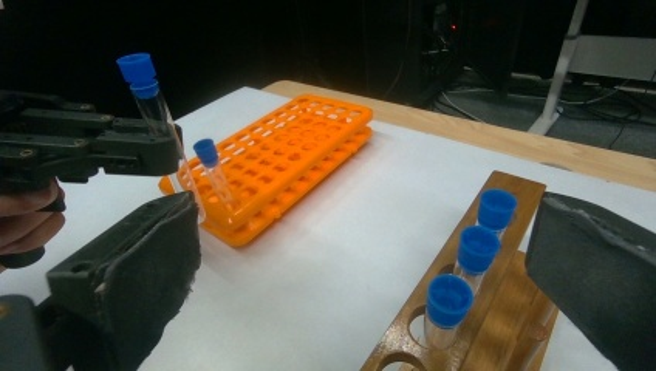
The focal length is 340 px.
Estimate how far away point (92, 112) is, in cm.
21.4
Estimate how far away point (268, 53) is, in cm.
163.1
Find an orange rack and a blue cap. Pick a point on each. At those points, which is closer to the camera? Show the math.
Orange rack: pixel (280, 155), depth: about 38.1 cm
Blue cap: pixel (449, 297), depth: about 13.1 cm
Compare the depths: 13.1 < 38.1
Answer: blue cap
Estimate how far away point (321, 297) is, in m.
0.276
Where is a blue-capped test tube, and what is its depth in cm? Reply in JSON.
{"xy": [135, 64], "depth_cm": 17.1}
